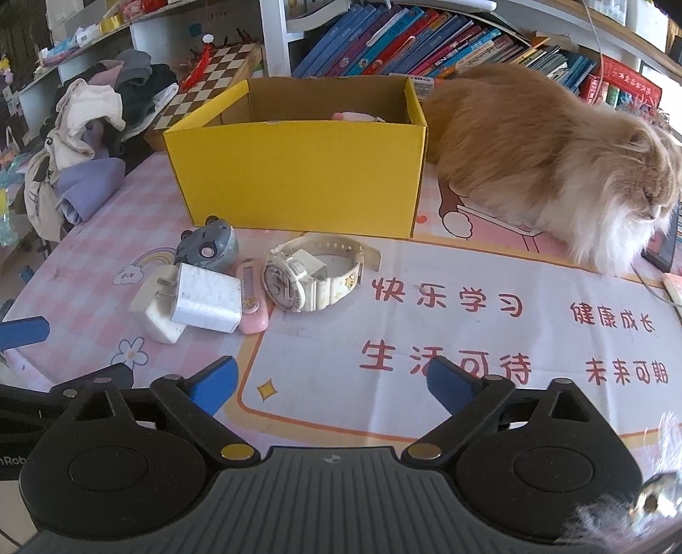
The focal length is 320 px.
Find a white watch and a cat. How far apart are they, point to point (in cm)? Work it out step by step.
White watch: pixel (297, 279), depth ≈ 22.0 cm
Cat: pixel (590, 176), depth ≈ 23.1 cm
Offset in the image plane ≈ 31.0 cm
Depth offset = 23.1 - 22.0 = 1.1 cm
Distance = √(offset in the image plane² + depth offset²) = √(31.0² + 1.1²) = 31.0 cm
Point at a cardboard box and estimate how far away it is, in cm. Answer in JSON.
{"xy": [261, 156], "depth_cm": 25.3}
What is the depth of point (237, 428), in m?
0.19
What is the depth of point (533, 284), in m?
0.26
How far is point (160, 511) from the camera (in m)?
0.04
